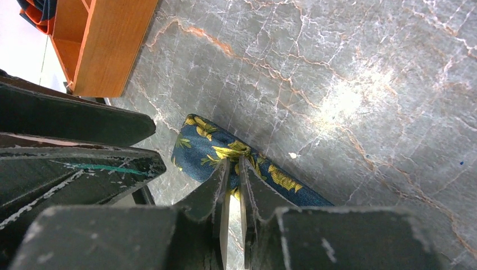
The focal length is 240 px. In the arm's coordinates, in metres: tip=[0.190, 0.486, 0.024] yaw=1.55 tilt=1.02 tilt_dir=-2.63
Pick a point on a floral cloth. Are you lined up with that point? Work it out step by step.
Floral cloth: at (206, 143)
Going straight down, the gripper lands at: (250, 159)
Gap right in the image ≈ -0.019 m
Gap up in the image ≈ 0.012 m
Image right, in the arm's axes = (cos(yaw), sin(yaw)) = (cos(1.55), sin(1.55)) = (0.021, 1.000)
Image up, in the arm's axes = (-sin(yaw), cos(yaw)) = (-1.000, 0.021)
Move = gap right × image right + gap up × image up = -0.019 × (0.021, 1.000) + 0.012 × (-1.000, 0.021) = (-0.012, -0.019) m
Target = tip + move = (0.190, 0.486) + (-0.012, -0.019) = (0.178, 0.467) m
Distance to move = √((-0.012)² + (-0.019)²) = 0.022 m
Lined up (within 0.02 m)? 0.022 ≥ 0.02, so no
